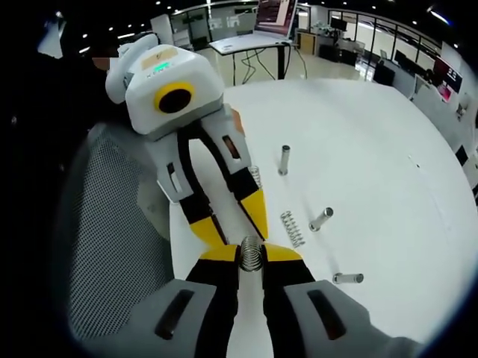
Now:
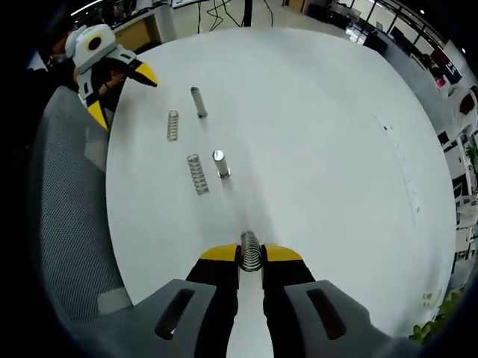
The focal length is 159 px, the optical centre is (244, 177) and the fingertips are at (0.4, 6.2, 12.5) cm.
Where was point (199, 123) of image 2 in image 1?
[280, 179]
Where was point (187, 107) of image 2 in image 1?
[264, 161]
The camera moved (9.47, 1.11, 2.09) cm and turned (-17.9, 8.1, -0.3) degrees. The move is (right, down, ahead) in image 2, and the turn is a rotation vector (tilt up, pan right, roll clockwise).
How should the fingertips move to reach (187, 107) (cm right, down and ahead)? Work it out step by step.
In image 1: (264, 161)
Lens distortion: too large to triangulate
Depth ~ 24.3 cm
Right of the camera ~ -9.9 cm
Down from the camera ~ -12.2 cm
From the fingertips = (right, down, depth) - fingertips = (-9.9, -12.2, 24.3) - (0.4, 6.2, 12.5) = (-10.3, -18.4, 11.8) cm
Between the fingers? no
